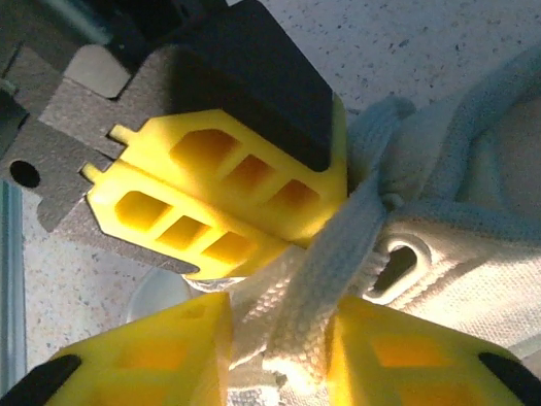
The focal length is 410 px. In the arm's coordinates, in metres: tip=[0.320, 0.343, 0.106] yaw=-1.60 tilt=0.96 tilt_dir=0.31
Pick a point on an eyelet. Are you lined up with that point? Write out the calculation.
Eyelet: at (399, 267)
Going straight down, the gripper lands at: (276, 312)
Gap right in the image ≈ 0.026 m
Gap up in the image ≈ 0.011 m
Image right, in the arm's axes = (cos(yaw), sin(yaw)) = (cos(-1.60), sin(-1.60)) = (-0.029, -1.000)
Image up, in the arm's axes = (-sin(yaw), cos(yaw)) = (1.000, -0.029)
Move = gap right · image right + gap up · image up = 0.026 · (-0.029, -1.000) + 0.011 · (1.000, -0.029) = (0.010, -0.026) m
New position = tip + move = (0.320, 0.343) + (0.010, -0.026) = (0.330, 0.317) m
Length of the move = √(0.010² + (-0.026)²) = 0.028 m
Lined up (within 0.02 m)? 0.028 ≥ 0.02, so no
